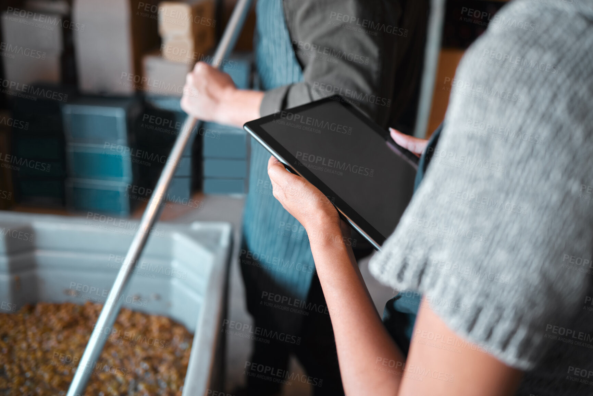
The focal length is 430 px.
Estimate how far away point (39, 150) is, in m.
1.77
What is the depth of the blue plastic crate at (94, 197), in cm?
187.0
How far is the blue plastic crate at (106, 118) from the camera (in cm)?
173.4
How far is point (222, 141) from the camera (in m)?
1.92
